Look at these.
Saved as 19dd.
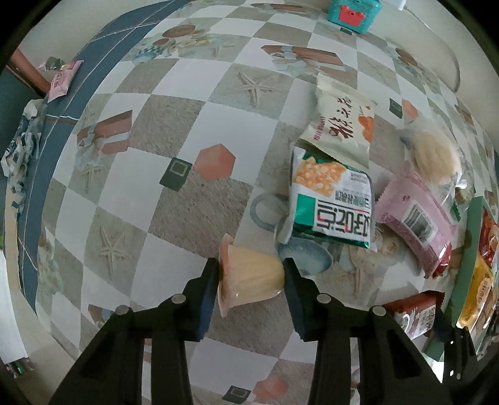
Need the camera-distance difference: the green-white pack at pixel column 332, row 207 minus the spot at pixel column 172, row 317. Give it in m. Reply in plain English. 0.045 m behind.
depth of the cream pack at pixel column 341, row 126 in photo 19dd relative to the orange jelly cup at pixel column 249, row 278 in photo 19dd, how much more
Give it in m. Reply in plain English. Just about 0.025 m.
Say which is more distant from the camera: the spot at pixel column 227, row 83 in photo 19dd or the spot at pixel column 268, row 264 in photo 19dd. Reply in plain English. The spot at pixel column 227, row 83 in photo 19dd, I'd say.
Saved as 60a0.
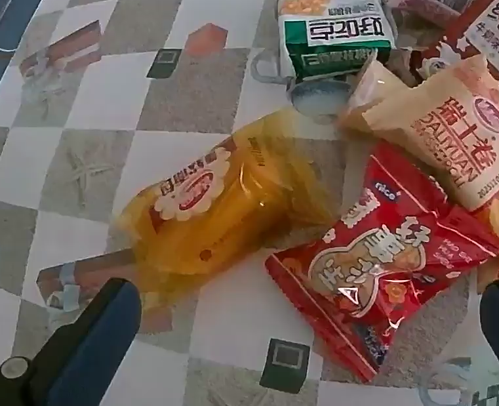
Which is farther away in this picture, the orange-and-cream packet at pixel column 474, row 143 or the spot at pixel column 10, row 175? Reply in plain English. Farther: the spot at pixel column 10, row 175
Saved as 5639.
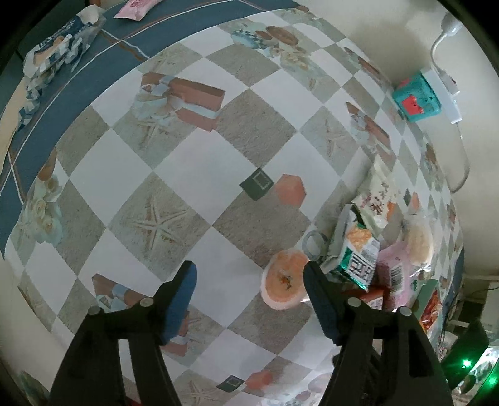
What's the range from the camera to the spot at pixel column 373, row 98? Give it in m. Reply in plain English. The depth is 0.244 m.
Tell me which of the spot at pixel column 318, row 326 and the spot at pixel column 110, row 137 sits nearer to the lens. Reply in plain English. The closer one is the spot at pixel column 110, row 137.
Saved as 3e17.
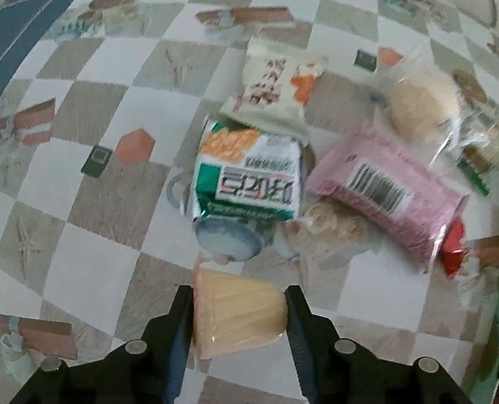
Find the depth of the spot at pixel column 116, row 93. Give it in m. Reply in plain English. Its depth is about 0.210 m.
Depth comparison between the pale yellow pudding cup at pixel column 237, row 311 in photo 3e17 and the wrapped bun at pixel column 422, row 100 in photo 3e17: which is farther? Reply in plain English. Looks like the wrapped bun.
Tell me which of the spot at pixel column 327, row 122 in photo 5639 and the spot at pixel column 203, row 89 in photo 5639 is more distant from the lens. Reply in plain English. That's the spot at pixel column 327, row 122 in photo 5639.
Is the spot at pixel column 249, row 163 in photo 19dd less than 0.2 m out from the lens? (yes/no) Yes.
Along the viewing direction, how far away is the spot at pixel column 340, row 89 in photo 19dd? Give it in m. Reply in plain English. I'd say 0.136 m.
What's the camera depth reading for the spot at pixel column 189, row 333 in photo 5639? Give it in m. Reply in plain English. Approximately 0.157 m.
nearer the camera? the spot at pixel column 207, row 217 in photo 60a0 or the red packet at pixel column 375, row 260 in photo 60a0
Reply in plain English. The red packet at pixel column 375, row 260 in photo 60a0 is closer.
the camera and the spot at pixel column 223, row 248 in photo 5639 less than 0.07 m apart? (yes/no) No.
